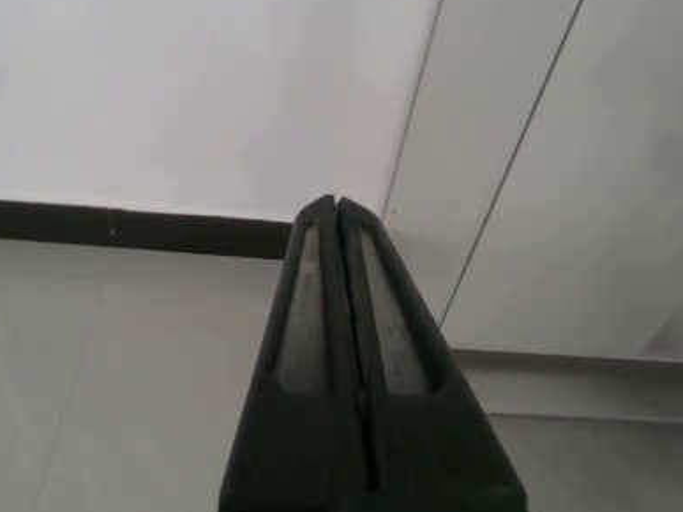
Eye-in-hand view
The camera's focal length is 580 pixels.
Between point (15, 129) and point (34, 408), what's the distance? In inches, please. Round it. 14 inches
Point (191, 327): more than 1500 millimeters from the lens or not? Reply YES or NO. NO
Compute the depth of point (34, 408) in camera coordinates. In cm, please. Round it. 66 centimeters
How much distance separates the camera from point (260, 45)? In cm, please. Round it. 68 centimeters
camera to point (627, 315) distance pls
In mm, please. 667 millimeters
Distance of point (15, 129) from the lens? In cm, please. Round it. 70 centimeters
